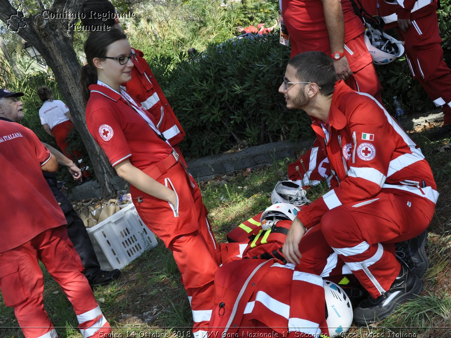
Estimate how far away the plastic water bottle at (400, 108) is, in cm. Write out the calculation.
Edge pixels: (395, 95), (402, 118)
Actual size ≈ 29.0 cm
Apparent size = √((402 − 395)² + (118 − 95)²) = 24 px
Focal length ≈ 430 px
Depth = focal length × actual size / apparent size = 430 × 29.0 / 24 = 519.6 cm
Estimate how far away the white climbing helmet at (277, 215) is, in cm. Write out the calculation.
Edge pixels: (260, 222), (299, 208)
Actual size ≈ 35.3 cm
Apparent size = √((299 − 260)² + (222 − 208)²) = 41 px
Depth = focal length × actual size / apparent size = 430 × 35.3 / 41 = 370.2 cm
